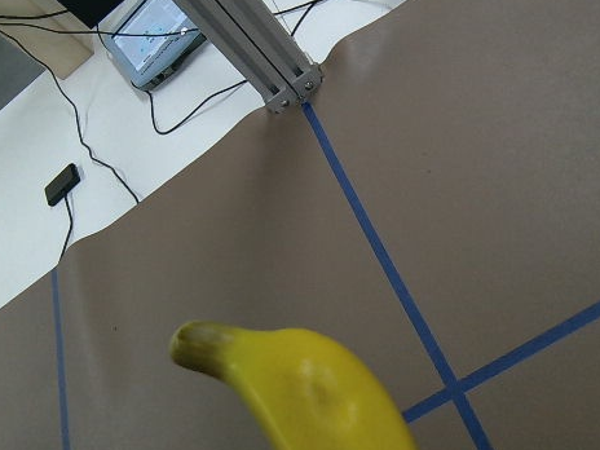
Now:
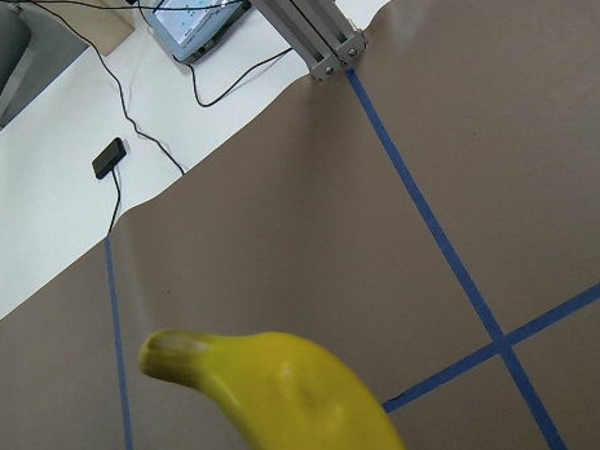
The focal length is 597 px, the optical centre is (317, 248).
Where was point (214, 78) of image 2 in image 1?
[171, 105]
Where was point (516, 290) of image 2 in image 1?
[469, 333]
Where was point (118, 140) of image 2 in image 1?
[72, 166]
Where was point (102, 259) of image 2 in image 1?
[50, 291]
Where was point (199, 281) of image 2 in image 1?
[148, 317]
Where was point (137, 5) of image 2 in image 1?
[96, 30]
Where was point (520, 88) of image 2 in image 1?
[474, 127]
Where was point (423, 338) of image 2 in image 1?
hidden
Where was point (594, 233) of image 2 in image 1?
[546, 276]
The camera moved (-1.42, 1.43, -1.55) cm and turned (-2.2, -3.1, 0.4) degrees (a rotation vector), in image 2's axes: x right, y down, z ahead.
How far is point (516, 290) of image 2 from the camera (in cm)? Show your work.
In image 1: (469, 333)
Lens distortion: small
Without the rotation = (469, 333) rotated by (2.2, 3.1, -0.4) degrees = (504, 310)
Parallax in y = 310 - 290 = 20 px
Pixels from centre = 310 - 248 = 62 px
Depth = (focal length × move down - pixels from centre × move ahead) / parallax = (597 × 1.43 - 62 × (-1.55)) / 20 = (853.71 - (-96.1)) / 20 = 949.81 / 20 = 47.5 cm
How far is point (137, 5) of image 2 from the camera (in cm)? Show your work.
In image 1: (96, 30)
Lens distortion: small
Without the rotation = (96, 30) rotated by (2.2, 3.1, -0.4) degrees = (128, 9)
Parallax in x = 128 - 137 = -9 px, too small to triangulate
Estimated depth ≈ 121.5 cm
